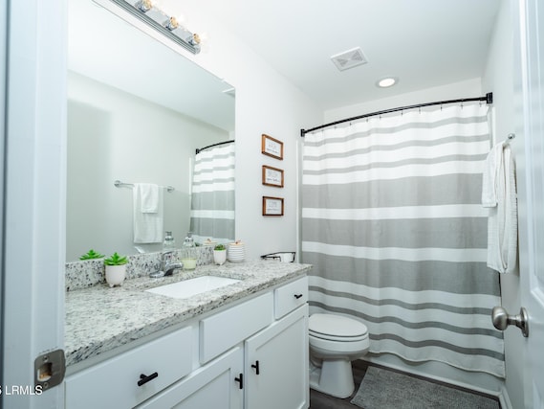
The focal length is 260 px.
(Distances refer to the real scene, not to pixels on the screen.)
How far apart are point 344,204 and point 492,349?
1.38 meters

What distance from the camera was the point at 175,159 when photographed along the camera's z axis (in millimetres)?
1460

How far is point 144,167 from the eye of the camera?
1.31 meters

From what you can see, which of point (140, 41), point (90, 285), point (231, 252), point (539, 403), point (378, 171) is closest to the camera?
point (539, 403)

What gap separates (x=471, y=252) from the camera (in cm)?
182

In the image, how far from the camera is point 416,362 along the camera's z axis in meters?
1.97

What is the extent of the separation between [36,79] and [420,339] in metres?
2.45

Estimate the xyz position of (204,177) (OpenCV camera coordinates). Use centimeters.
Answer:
(-42, -16, 161)

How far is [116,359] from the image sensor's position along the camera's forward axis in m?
0.66

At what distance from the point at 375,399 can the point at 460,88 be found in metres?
2.55

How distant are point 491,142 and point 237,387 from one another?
215 cm

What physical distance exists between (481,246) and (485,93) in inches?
47.5

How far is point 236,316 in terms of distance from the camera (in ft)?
3.36

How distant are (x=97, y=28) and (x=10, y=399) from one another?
136 cm

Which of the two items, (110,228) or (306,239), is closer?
(110,228)

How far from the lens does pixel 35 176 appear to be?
14.6 inches

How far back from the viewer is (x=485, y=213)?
5.83 feet

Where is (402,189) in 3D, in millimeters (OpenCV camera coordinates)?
(1018, -119, 2053)

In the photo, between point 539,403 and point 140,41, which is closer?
point 539,403

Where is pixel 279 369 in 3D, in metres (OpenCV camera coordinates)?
(0.04, 0.80, 1.28)

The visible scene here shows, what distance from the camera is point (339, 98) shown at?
2667mm

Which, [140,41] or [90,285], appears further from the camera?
[140,41]

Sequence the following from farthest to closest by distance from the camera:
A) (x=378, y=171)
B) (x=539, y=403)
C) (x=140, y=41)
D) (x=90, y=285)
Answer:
(x=378, y=171) > (x=140, y=41) > (x=90, y=285) > (x=539, y=403)
